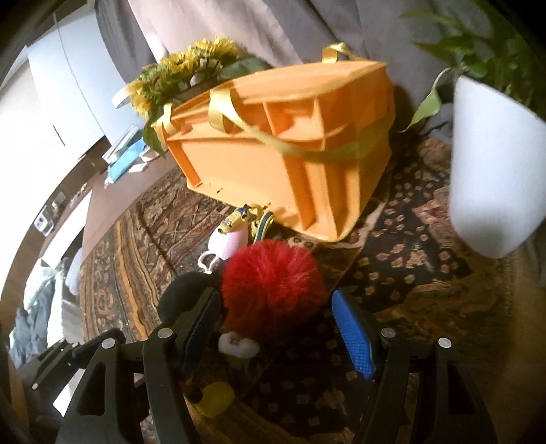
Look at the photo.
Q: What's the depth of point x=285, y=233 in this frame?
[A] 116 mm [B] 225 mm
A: [B]
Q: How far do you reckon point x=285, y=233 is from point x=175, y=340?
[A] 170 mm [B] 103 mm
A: [A]
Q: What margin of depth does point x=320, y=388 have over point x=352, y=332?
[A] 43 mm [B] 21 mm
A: [A]
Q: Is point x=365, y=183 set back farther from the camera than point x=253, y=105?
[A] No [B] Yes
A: [B]
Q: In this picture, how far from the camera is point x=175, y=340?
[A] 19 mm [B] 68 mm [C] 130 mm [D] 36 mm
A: [B]
